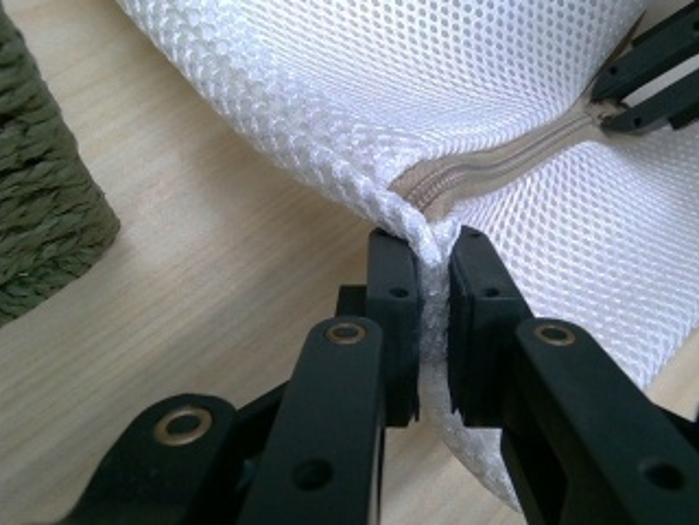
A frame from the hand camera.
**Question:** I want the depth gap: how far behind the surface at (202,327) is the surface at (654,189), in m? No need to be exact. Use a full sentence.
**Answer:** The difference in camera distance, the surface at (654,189) minus the surface at (202,327), is 0.04 m.

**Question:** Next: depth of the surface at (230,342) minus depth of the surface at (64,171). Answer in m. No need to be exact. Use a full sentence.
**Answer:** In this image, the surface at (230,342) is behind the surface at (64,171) by roughly 0.04 m.

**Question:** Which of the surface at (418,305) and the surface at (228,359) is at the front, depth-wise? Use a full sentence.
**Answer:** Between the surface at (228,359) and the surface at (418,305), the nearer to the camera turns out to be the surface at (418,305).

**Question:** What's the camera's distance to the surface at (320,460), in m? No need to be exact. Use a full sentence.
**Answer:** The surface at (320,460) has a depth from the camera of 0.05 m.

